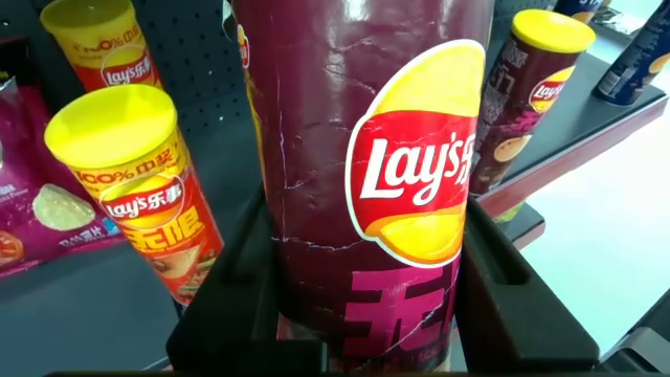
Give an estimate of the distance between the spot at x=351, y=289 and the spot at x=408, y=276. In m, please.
0.013

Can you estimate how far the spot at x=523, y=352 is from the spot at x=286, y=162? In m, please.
0.057

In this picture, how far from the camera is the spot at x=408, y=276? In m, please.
0.076

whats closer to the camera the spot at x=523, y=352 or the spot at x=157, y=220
spot at x=523, y=352

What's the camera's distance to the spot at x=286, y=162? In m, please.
0.072

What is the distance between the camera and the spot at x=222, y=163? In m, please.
0.479

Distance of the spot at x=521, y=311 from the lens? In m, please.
0.069

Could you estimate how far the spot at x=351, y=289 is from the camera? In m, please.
0.078

